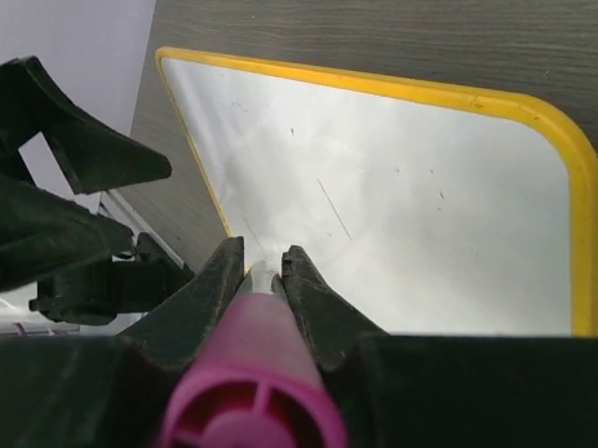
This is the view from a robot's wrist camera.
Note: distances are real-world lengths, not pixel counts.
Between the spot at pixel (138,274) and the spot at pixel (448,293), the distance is 45 centimetres.
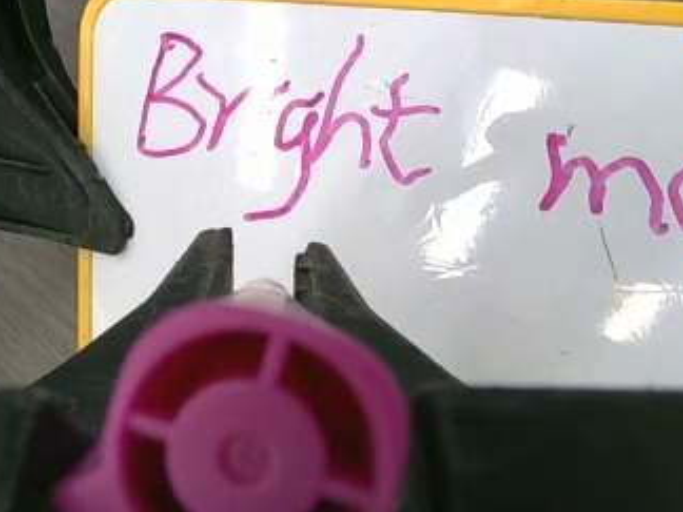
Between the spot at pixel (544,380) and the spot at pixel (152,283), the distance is 13 centimetres.
